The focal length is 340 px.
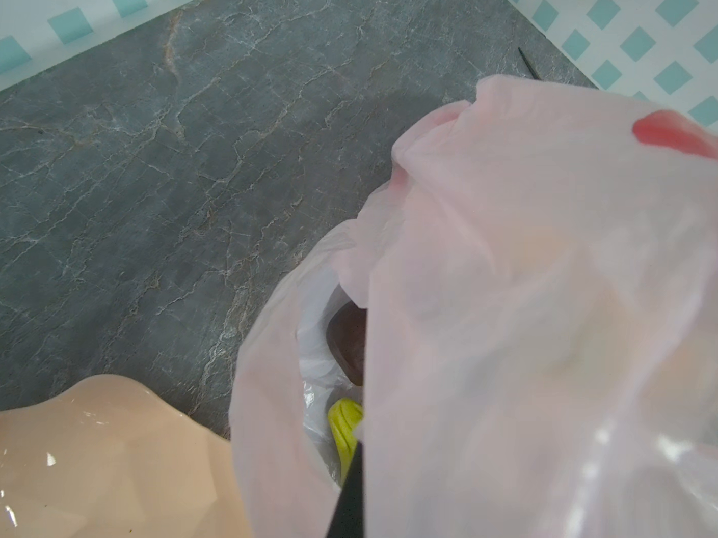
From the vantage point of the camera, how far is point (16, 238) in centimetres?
27.9

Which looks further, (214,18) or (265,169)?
(214,18)

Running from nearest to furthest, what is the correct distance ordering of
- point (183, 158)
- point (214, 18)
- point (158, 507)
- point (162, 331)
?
1. point (158, 507)
2. point (162, 331)
3. point (183, 158)
4. point (214, 18)

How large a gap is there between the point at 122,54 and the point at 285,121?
161 mm

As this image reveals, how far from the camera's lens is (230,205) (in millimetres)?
313

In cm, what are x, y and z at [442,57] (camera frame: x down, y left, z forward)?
(-24.1, -10.2, 40.3)

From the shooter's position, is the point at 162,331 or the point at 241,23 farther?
the point at 241,23

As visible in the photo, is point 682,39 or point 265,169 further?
point 682,39

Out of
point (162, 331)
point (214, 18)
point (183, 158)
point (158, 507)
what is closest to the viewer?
point (158, 507)

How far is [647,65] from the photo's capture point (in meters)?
0.42

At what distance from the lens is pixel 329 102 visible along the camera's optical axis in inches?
14.14

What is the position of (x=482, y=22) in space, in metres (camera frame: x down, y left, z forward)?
(-0.303, -0.163, 0.432)

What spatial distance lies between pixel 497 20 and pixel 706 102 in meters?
0.28

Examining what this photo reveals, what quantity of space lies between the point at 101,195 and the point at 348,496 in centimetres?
32.7

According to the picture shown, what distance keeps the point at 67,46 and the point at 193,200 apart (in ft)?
0.69

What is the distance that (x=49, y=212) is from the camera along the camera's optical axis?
0.29m

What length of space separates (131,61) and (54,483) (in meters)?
0.33

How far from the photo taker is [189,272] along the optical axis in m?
0.29

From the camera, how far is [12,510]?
8.86 inches

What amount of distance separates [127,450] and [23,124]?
0.27 metres

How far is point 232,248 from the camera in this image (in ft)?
0.99

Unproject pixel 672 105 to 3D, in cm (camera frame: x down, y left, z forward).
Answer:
(-20.6, -42.2, 42.7)

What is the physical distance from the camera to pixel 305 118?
1.145 feet
